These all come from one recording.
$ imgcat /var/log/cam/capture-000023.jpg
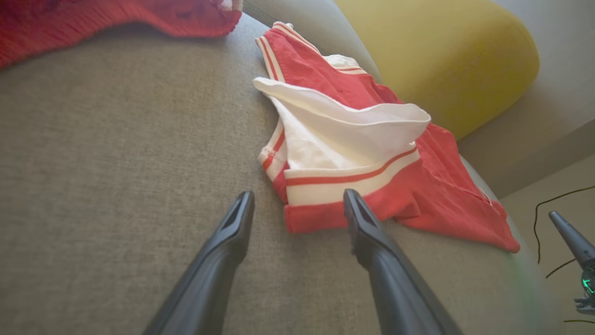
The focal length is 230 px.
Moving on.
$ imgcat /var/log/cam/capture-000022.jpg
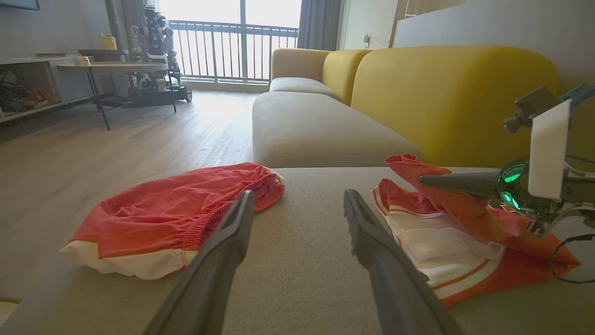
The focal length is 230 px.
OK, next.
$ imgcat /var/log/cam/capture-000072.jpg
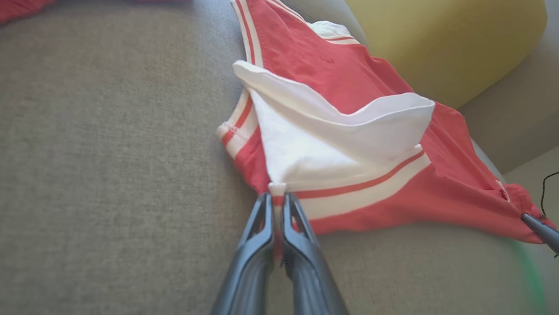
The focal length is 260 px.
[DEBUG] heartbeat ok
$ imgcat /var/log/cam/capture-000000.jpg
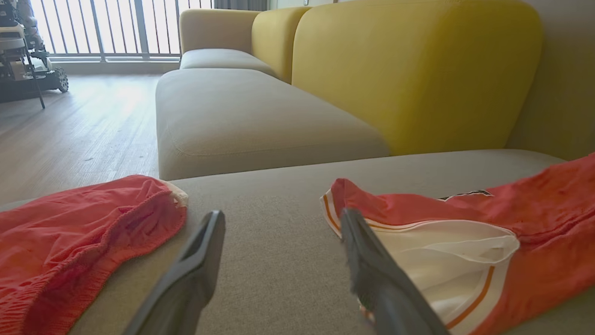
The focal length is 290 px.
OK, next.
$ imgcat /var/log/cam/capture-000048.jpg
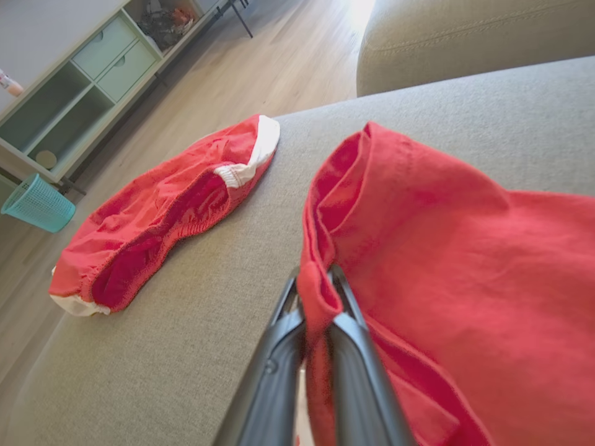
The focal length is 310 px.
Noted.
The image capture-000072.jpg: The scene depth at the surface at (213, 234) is 102 mm.
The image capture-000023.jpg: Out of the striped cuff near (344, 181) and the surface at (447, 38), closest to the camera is the striped cuff near (344, 181).
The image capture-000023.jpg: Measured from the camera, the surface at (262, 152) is 131 mm away.
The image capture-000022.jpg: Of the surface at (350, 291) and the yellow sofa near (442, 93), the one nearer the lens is the surface at (350, 291).
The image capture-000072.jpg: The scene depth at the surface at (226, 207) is 112 mm.
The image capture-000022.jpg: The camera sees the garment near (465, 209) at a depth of 260 mm.
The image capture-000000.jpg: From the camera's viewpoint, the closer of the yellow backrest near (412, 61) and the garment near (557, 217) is the garment.
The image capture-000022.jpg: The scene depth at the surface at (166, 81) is 2569 mm.
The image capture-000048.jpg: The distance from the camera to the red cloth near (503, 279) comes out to 123 mm.
